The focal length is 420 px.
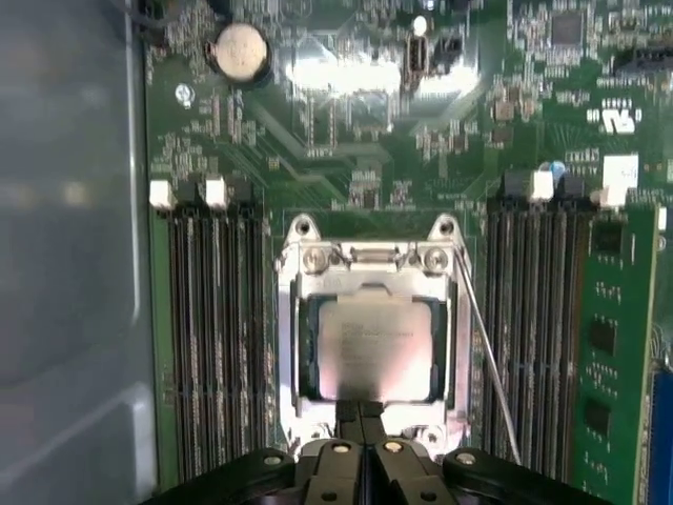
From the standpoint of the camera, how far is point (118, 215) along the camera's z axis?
15.1 centimetres

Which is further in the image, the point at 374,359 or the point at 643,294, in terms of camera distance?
the point at 374,359

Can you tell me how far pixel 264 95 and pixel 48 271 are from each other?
0.319ft

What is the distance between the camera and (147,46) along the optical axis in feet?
0.534

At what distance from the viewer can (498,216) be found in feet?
0.516

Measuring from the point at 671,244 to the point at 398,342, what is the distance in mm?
112

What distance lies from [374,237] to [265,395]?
78mm

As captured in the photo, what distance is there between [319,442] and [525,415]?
9.2 centimetres

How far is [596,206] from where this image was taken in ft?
0.482

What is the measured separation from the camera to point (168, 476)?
0.573 feet

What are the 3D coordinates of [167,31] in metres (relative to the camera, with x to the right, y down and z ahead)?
(-0.065, -0.089, 0.162)

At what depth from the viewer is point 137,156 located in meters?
0.162

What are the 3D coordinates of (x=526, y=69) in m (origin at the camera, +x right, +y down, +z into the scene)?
(0.073, -0.071, 0.157)

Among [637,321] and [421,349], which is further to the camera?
[421,349]

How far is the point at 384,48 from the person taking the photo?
0.159m

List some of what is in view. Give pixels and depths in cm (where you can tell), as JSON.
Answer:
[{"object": "cover", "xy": [286, 359], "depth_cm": 16.7}, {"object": "cpu", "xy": [375, 345], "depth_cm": 15.9}, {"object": "thin wire lever", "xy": [492, 362]}]

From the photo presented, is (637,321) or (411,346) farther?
(411,346)

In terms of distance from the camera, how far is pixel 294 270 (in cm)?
16.3
